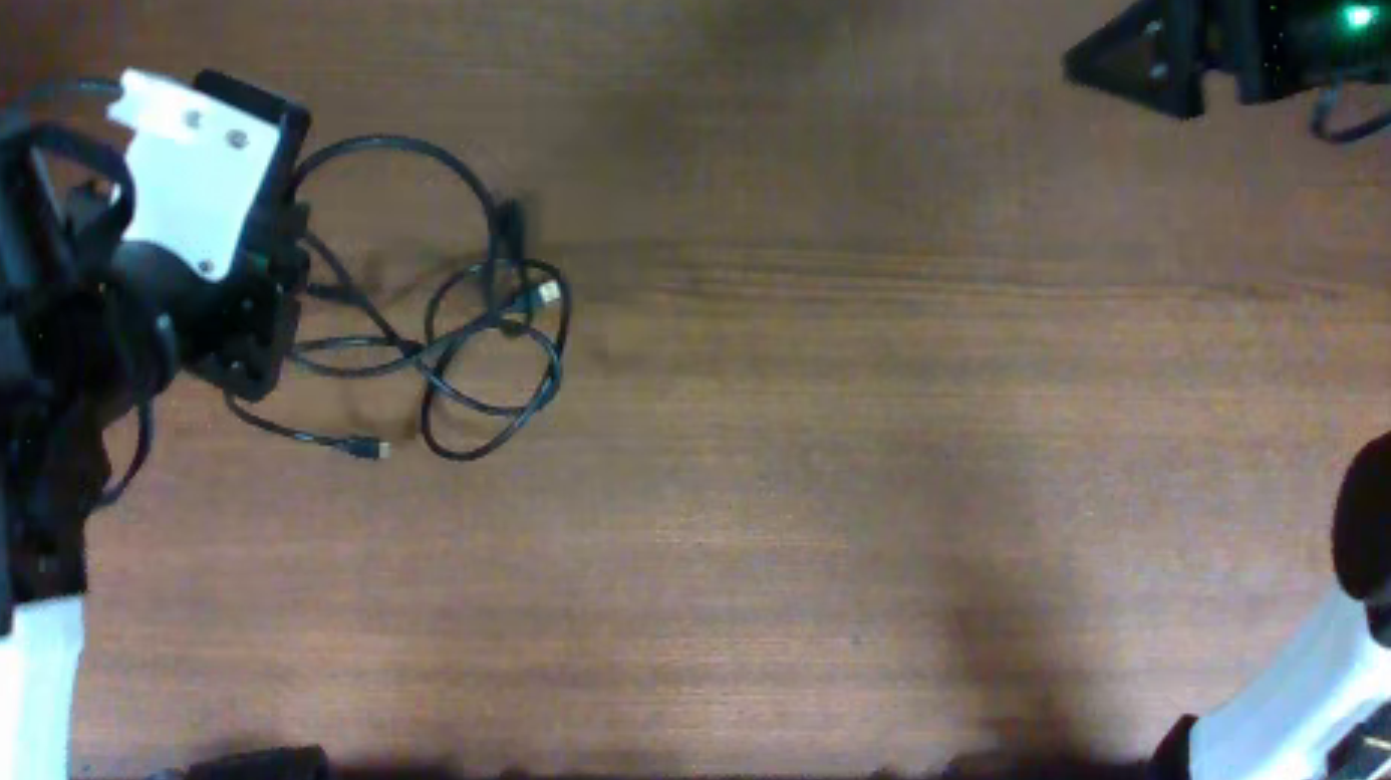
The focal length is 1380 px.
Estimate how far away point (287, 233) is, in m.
0.641
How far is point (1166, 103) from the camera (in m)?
0.666
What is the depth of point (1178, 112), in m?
0.659
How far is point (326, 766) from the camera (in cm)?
72.7
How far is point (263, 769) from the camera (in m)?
0.697
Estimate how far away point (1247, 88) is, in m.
0.651
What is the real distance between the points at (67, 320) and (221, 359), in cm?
8.5
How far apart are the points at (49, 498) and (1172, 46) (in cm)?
52.8
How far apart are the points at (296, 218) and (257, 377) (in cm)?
9.6
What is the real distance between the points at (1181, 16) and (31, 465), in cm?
52.3
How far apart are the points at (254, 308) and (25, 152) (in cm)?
12.1
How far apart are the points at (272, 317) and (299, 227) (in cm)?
10.3
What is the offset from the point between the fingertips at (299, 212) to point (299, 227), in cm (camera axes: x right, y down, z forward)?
0.1, 0.7, -0.5
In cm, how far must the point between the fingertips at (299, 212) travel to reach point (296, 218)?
1.6
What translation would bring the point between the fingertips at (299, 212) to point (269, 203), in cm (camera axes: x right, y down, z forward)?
-0.4, -0.3, -3.8
